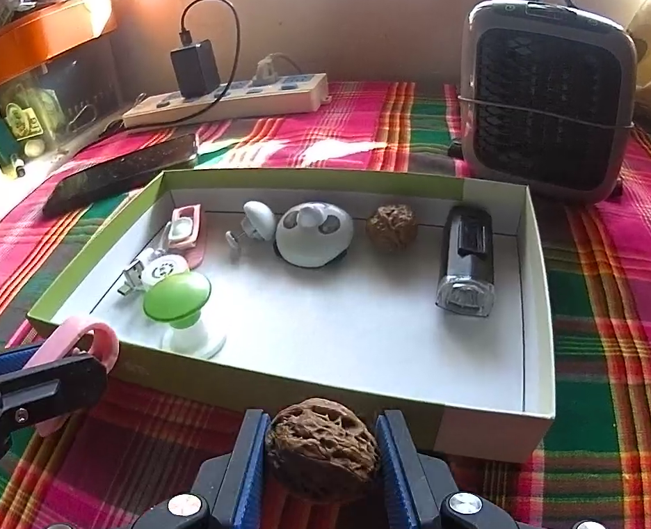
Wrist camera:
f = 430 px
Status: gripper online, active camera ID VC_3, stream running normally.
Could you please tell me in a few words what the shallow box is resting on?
A colourful checked tablecloth
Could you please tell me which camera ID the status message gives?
The active camera ID is VC_3.
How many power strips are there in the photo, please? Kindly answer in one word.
One
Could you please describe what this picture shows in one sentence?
A gripper holds a walnut in front of a shallow box of small items on a colourful checked tablecloth, with a power strip, a phone and a grey box-shaped device behind it.
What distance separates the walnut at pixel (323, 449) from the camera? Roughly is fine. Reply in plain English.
Depth: 4 inches.
